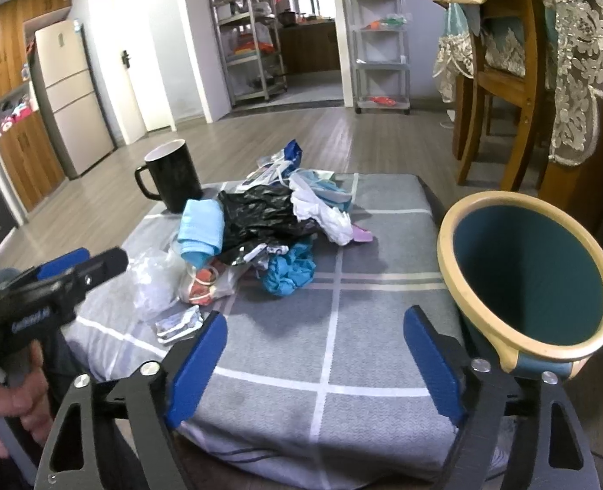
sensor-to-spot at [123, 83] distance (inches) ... 77.2
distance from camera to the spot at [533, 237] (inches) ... 11.5
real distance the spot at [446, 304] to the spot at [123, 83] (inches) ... 125.7
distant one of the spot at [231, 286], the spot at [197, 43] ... spot at [197, 43]
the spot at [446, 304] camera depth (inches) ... 9.1
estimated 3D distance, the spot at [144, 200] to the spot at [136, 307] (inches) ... 41.4
